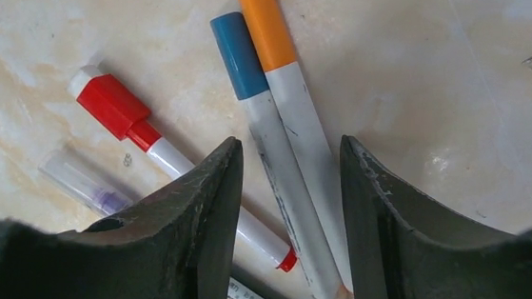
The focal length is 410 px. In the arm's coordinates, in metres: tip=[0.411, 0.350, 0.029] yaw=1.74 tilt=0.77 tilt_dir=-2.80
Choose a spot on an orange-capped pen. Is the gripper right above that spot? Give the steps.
Orange-capped pen: pixel (294, 106)
Spot straight below the gripper: (291, 146)
Gap right in the image ≈ 0.002 m
Gap up in the image ≈ 0.015 m
Image right, in the arm's axes = (cos(yaw), sin(yaw)) = (cos(1.74), sin(1.74)) = (-0.168, 0.986)
Image up, in the arm's axes = (-sin(yaw), cos(yaw)) = (-0.986, -0.168)
Move = gap right · image right + gap up · image up = 0.002 · (-0.168, 0.986) + 0.015 · (-0.986, -0.168) = (-0.015, -0.001) m
New position = tip + move = (0.411, 0.350) + (-0.015, -0.001) = (0.396, 0.349) m
Distance to move = √((-0.015)² + (-0.001)²) = 0.015 m
Lined up (within 0.02 m)? 0.015 < 0.02, so yes
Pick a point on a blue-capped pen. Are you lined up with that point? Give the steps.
Blue-capped pen: pixel (266, 134)
Spot straight below the gripper: (291, 146)
Gap right in the image ≈ -0.009 m
Gap up in the image ≈ 0.005 m
Image right, in the arm's axes = (cos(yaw), sin(yaw)) = (cos(1.74), sin(1.74)) = (-0.168, 0.986)
Image up, in the arm's axes = (-sin(yaw), cos(yaw)) = (-0.986, -0.168)
Move = gap right · image right + gap up · image up = -0.009 · (-0.168, 0.986) + 0.005 · (-0.986, -0.168) = (-0.003, -0.010) m
New position = tip + move = (0.411, 0.350) + (-0.003, -0.010) = (0.408, 0.340) m
Distance to move = √((-0.003)² + (-0.010)²) = 0.010 m
Lined up (within 0.02 m)? 0.010 < 0.02, so yes
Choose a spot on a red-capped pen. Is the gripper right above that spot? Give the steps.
Red-capped pen: pixel (147, 134)
Spot straight below the gripper: (291, 146)
Gap right in the image ≈ -0.057 m
Gap up in the image ≈ 0.002 m
Image right, in the arm's axes = (cos(yaw), sin(yaw)) = (cos(1.74), sin(1.74)) = (-0.168, 0.986)
Image up, in the arm's axes = (-sin(yaw), cos(yaw)) = (-0.986, -0.168)
Move = gap right · image right + gap up · image up = -0.057 · (-0.168, 0.986) + 0.002 · (-0.986, -0.168) = (0.008, -0.057) m
New position = tip + move = (0.411, 0.350) + (0.008, -0.057) = (0.419, 0.293) m
Distance to move = √(0.008² + (-0.057)²) = 0.058 m
Lined up (within 0.02 m)? 0.058 ≥ 0.02, so no
